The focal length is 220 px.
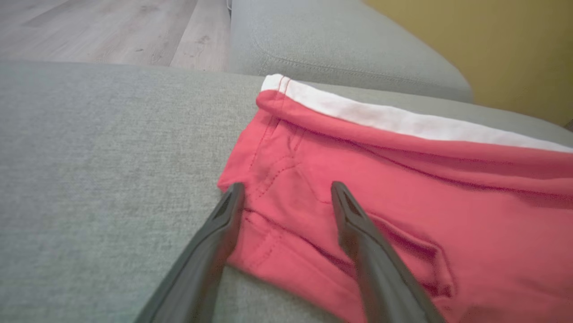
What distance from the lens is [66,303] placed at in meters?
0.068

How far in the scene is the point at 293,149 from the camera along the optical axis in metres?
0.134

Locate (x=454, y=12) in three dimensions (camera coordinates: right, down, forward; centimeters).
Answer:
(48.5, -46.0, 60.4)

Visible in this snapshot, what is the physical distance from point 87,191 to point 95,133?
0.043 metres

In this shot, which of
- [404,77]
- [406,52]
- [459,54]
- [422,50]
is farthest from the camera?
[459,54]

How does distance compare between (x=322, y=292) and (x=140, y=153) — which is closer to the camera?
(x=322, y=292)

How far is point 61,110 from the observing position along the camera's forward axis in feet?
0.424

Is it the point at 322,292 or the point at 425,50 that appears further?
the point at 425,50

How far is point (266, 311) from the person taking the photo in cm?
7.8

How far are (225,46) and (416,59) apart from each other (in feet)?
3.306

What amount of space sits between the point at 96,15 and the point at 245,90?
1585 millimetres

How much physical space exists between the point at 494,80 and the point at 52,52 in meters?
1.508

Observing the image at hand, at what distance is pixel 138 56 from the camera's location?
3.011ft

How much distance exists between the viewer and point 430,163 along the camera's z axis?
0.452 ft

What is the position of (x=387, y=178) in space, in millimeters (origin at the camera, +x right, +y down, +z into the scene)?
(61, 4, 131)

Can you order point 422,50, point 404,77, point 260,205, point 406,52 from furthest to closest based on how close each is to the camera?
point 422,50, point 406,52, point 404,77, point 260,205

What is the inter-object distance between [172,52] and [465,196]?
1.216m

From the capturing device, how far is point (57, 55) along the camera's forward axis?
0.809m

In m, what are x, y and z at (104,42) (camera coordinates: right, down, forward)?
(-0.825, -0.580, 0.942)

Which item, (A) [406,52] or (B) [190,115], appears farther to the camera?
(A) [406,52]

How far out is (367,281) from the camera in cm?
6.8

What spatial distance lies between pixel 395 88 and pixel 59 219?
19.72 inches

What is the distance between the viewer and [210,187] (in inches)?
4.30
